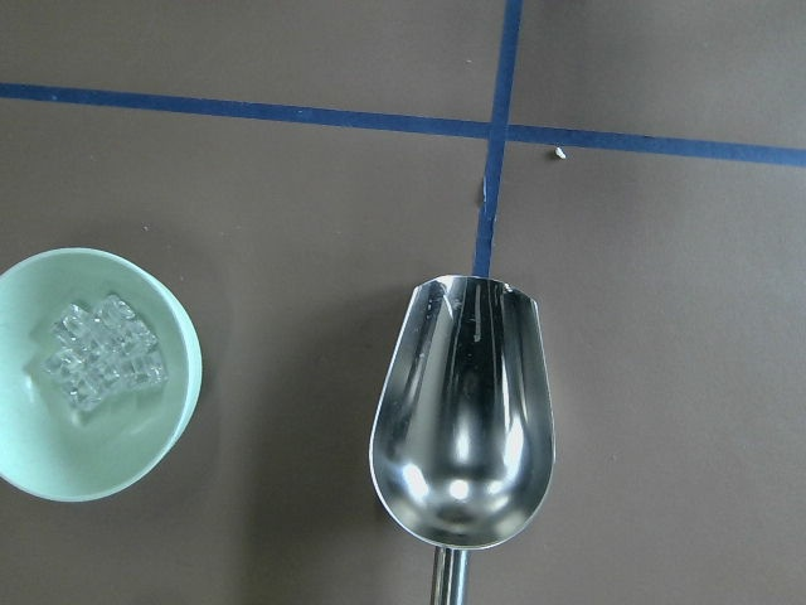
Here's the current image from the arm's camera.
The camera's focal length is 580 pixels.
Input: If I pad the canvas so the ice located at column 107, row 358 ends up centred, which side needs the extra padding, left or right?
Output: Left.
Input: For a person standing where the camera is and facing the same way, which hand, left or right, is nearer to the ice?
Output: Left.
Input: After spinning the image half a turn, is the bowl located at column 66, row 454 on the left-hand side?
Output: No.
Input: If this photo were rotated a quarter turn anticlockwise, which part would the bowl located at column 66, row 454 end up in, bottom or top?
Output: Bottom.
